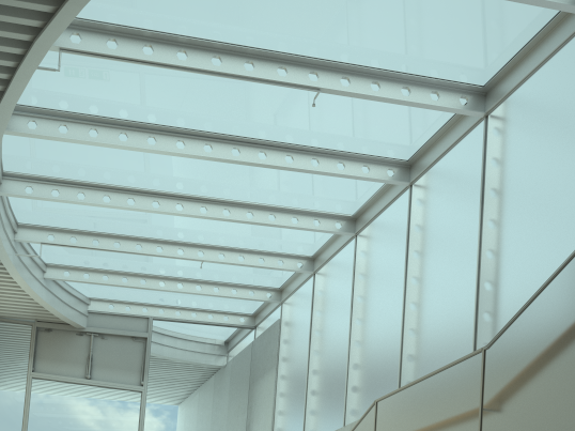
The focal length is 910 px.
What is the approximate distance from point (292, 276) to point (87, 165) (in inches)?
185

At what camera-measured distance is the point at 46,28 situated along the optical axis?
7.49 metres

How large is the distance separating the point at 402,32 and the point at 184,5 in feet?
6.06

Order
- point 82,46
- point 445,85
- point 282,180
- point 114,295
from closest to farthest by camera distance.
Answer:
point 82,46, point 445,85, point 282,180, point 114,295

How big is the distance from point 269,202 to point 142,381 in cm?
552

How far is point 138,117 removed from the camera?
10014 millimetres

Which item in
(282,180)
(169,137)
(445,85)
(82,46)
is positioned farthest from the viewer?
(282,180)

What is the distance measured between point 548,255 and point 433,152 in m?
2.99

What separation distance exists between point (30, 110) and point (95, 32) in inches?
68.2

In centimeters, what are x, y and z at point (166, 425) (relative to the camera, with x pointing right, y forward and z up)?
(-216, 1591, -358)

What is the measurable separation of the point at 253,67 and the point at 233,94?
73cm

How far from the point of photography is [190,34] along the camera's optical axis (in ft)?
28.3

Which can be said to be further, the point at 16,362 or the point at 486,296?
the point at 16,362

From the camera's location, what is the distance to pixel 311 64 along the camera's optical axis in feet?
29.6

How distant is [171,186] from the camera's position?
11.7 meters

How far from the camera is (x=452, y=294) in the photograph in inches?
365

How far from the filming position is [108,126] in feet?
33.2

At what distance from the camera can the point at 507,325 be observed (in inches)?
191

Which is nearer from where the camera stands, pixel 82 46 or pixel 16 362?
pixel 82 46

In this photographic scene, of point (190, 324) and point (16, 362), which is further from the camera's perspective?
point (190, 324)

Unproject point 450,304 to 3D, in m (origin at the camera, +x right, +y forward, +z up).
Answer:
(1.62, 9.27, -0.86)

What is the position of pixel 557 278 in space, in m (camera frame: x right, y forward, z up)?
(1.29, 4.50, -0.30)

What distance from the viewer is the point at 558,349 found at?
433cm
